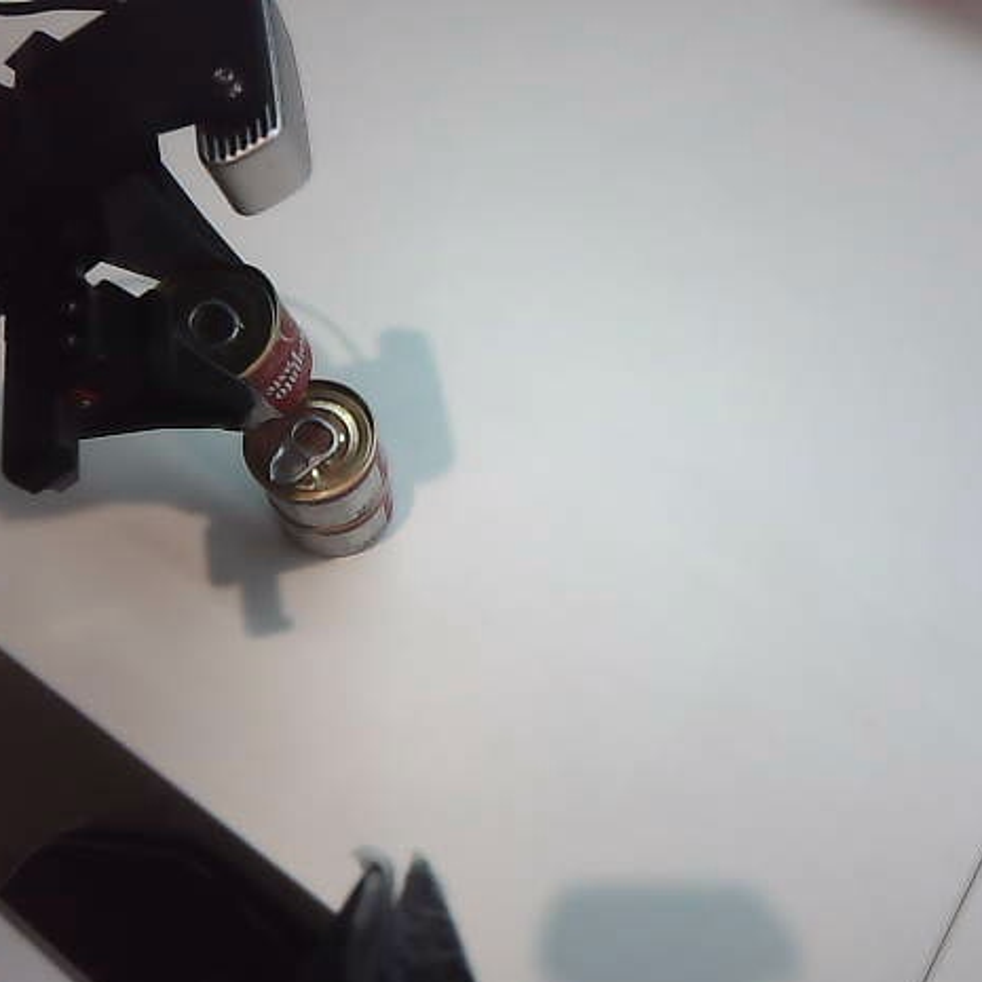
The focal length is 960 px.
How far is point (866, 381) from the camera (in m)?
0.49
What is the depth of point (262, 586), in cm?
44.1
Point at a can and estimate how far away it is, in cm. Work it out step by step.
Location: (319, 463)
Edges: (271, 503), (380, 441)
Span in pixels = √((380 − 271)² + (503 − 441)²) = 125 px
True span ≈ 5.0 cm
Depth = focal length × true span / span in pixels = 960 × 5.0 / 125 = 38.4 cm
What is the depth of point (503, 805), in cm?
40.4
